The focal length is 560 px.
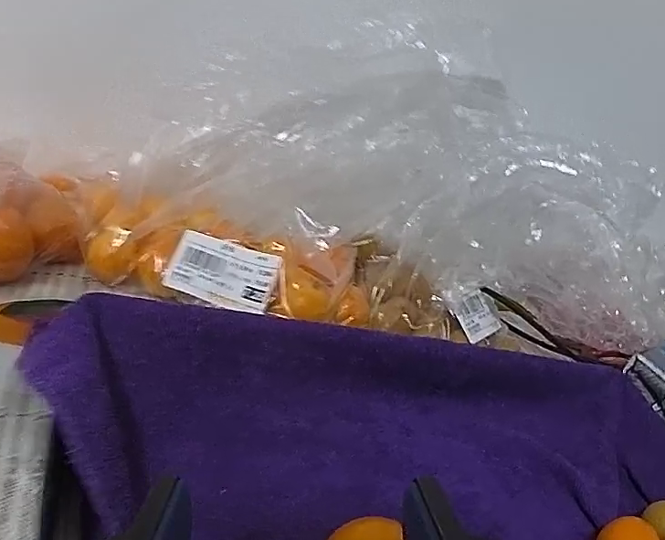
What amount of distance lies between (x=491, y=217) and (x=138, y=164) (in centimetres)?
25.3

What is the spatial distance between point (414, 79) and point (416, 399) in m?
0.235

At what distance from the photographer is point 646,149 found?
493 mm

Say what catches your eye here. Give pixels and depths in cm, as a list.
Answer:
- purple towel (362, 407): 26.1 cm

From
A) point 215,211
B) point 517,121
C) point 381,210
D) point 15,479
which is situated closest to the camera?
point 15,479

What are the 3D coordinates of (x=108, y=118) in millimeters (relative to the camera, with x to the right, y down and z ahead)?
(-145, -103, 340)

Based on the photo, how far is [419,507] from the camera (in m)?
0.102

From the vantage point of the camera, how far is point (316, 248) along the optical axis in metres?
0.334

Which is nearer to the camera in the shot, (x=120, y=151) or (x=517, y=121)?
(x=120, y=151)

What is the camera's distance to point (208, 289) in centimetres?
29.7

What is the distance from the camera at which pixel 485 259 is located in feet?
1.274

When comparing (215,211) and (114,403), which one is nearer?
(114,403)

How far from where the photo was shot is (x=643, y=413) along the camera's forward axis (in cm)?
30.6

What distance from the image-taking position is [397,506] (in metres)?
0.211

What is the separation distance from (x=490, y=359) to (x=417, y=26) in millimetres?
242

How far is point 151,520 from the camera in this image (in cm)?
9.1

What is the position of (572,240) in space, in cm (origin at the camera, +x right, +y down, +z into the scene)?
(20.5, -2.9, 45.2)

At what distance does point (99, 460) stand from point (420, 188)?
29.4 cm
